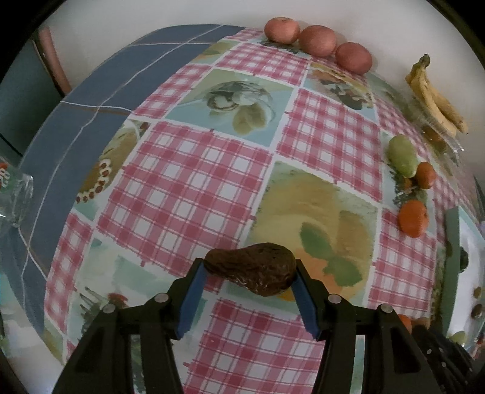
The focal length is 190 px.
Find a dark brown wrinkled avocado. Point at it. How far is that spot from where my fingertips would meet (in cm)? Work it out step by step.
Where the fingertips would meet: pixel (245, 261), depth: about 13.1 cm
Dark brown wrinkled avocado: pixel (265, 268), depth: about 10.1 cm
Ahead = object depth - fingertip depth = 10.1 - 13.1 = -3.0 cm
Right of the fingertips: about 1.1 cm
Down from the fingertips: about -0.3 cm
Total distance = sqrt(ahead^2 + right^2 + down^2) = sqrt((-3.0)^2 + 1.1^2 + (-0.3)^2) = 3.2 cm
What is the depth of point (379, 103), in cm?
21.5
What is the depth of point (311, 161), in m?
0.162
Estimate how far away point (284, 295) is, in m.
0.124
